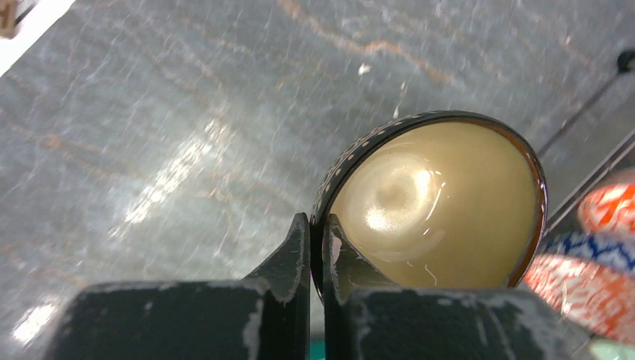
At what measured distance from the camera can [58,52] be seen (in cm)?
23.4

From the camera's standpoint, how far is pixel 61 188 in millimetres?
248

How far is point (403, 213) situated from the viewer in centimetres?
18.2

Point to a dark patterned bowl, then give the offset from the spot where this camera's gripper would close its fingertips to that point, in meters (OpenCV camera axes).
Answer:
(442, 202), offset (0.068, -0.007, 0.028)

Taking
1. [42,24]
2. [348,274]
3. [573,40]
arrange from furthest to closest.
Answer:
1. [573,40]
2. [42,24]
3. [348,274]

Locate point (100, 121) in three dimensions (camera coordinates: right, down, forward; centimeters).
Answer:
(-17.0, -4.6, 24.6)

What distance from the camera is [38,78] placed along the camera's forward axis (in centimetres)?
23.5

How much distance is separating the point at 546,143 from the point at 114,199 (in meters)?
0.40

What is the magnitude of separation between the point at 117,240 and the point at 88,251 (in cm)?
2.3

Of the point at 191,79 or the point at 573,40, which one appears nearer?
the point at 191,79

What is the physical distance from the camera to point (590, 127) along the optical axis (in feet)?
1.07

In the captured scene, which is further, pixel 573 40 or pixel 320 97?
pixel 573 40

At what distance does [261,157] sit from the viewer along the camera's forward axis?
27.2cm

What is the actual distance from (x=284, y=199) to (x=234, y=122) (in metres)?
0.08

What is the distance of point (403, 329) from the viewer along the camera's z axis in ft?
0.10

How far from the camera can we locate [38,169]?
0.799ft

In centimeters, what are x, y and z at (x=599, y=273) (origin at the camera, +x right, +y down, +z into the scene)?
(24.6, 8.2, 28.4)

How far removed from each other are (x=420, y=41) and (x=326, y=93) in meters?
0.10
